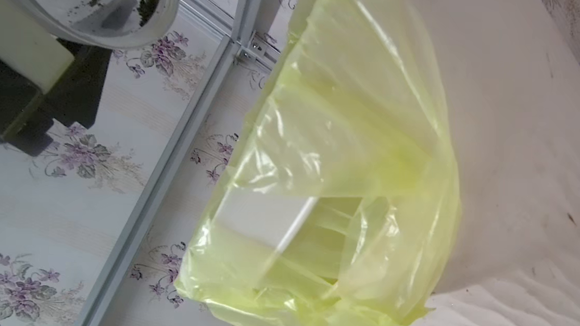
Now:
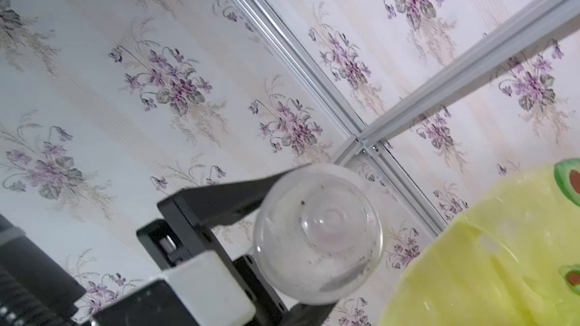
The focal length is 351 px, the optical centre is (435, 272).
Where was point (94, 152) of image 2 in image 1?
out of view
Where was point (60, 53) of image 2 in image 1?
out of view
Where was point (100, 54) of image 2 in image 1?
out of view
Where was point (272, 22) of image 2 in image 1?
out of view
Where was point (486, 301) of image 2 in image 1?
hidden
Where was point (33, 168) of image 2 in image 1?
out of view
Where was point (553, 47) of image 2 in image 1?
out of view
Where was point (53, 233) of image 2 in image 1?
out of view
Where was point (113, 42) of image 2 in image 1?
out of view
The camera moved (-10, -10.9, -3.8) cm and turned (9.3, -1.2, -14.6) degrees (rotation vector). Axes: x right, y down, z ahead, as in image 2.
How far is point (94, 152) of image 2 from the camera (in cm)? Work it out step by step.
Same point in image 1: out of view, so can't triangulate
Depth ≈ 57.7 cm
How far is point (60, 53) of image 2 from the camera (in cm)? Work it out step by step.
Same point in image 1: out of view, so can't triangulate
Depth ≈ 54.6 cm
